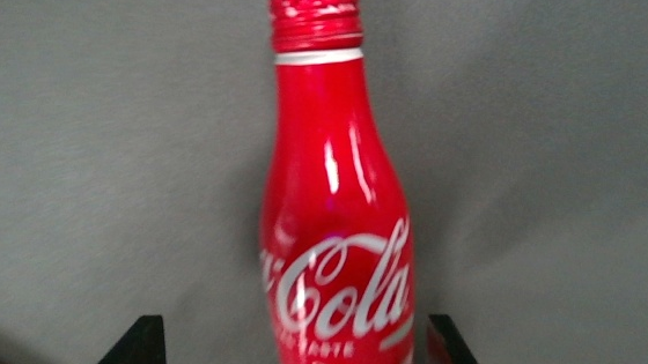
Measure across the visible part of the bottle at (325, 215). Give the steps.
Actual size ≈ 4.5 cm
Edges: (261, 218), (407, 212)
Apparent size = sqrt((407 - 261)^2 + (218 - 212)^2) = 146 px
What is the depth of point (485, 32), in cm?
15.3
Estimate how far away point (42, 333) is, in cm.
18.3
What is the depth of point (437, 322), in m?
0.130
